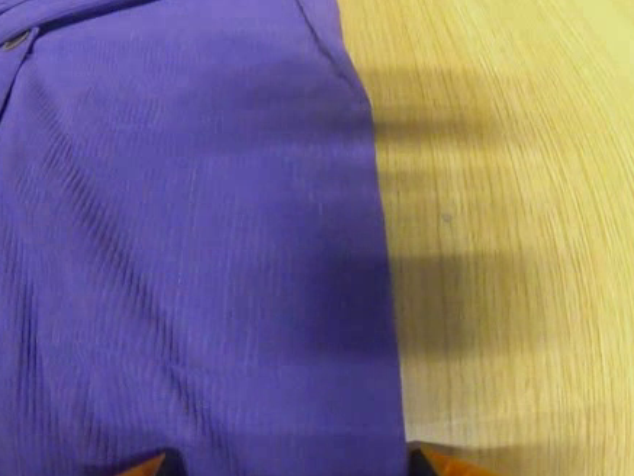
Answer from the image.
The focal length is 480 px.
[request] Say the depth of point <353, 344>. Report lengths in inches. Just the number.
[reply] 5.9
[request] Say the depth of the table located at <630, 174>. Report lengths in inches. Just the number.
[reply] 6.8
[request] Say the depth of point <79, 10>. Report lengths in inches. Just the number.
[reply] 8.7
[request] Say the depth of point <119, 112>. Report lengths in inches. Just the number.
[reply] 7.6
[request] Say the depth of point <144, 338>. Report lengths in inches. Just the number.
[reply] 5.9
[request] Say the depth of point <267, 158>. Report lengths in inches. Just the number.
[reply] 7.0
